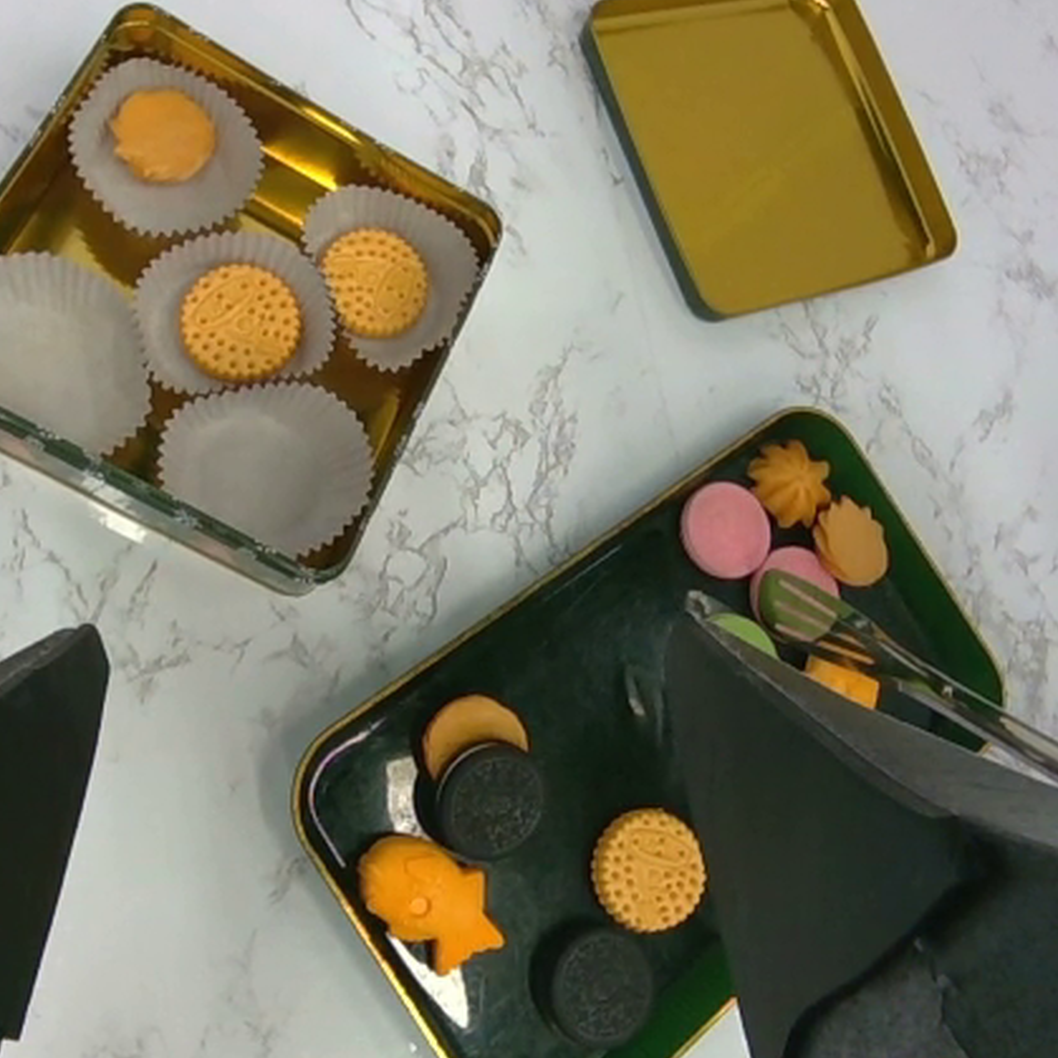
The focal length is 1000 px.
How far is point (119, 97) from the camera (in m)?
0.389
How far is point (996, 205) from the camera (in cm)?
56.3
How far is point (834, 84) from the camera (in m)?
0.544
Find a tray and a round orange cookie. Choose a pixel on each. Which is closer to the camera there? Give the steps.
Tray: at (766, 135), depth ≈ 52.1 cm
Round orange cookie: at (160, 127), depth ≈ 39.4 cm
Depths: 39.4 < 52.1
Answer: round orange cookie
